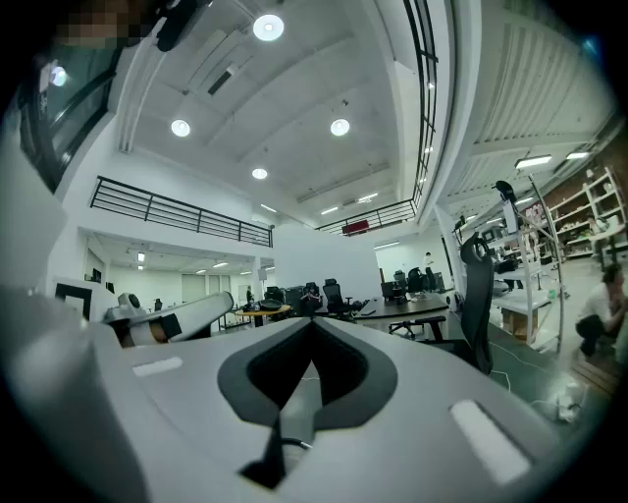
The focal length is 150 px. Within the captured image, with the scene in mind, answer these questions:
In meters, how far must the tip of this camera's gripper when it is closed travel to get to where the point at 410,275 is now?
2.49

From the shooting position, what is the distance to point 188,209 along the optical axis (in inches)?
139.08

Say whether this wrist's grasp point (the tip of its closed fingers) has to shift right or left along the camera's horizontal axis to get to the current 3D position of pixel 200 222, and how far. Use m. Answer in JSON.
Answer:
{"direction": "left", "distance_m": 3.380}

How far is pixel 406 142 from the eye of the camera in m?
3.73

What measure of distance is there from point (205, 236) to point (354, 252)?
4.40 m

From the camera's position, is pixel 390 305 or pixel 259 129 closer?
pixel 390 305

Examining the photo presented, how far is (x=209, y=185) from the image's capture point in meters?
4.43

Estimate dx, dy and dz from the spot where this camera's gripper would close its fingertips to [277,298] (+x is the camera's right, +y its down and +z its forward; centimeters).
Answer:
(-88.1, 116.3, 324.5)

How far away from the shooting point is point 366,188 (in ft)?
22.94

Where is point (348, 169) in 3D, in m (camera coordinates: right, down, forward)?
(1.437, -3.261, 5.773)

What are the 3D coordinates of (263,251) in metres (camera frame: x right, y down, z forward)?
(-1.934, 0.196, 5.425)

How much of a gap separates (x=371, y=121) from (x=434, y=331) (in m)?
5.46

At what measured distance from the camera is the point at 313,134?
4.13 metres

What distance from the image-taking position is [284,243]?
17.925ft

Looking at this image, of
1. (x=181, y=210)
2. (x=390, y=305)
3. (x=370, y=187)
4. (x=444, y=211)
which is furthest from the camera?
(x=370, y=187)

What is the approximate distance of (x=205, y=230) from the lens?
386.7 centimetres

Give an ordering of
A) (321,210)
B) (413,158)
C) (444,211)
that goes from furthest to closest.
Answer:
(321,210), (413,158), (444,211)

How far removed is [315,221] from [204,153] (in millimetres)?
6693

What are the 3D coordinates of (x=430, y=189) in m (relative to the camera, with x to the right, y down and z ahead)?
(2.439, -1.218, 2.555)

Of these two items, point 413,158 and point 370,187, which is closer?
point 413,158

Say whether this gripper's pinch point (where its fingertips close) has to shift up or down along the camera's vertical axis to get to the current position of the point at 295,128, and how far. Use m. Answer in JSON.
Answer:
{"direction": "up", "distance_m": 3.727}

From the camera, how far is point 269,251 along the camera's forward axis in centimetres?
566.5

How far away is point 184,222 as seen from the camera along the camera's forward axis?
3.30 meters

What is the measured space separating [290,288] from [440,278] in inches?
216.53

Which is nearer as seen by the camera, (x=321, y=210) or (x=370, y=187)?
(x=370, y=187)

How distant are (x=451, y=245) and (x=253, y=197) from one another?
6596 mm

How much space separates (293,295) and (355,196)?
6.07 m
